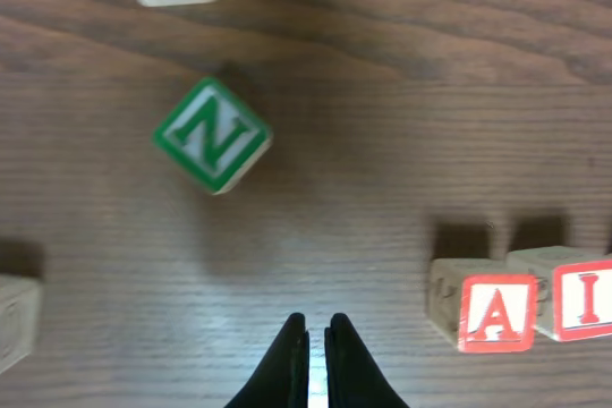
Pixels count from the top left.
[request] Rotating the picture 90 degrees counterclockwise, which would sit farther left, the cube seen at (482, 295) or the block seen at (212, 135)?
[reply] the block
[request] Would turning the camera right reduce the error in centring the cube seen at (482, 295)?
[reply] yes
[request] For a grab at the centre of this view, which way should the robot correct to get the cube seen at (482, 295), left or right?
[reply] right
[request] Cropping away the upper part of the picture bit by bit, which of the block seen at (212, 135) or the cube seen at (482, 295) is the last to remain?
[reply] the cube
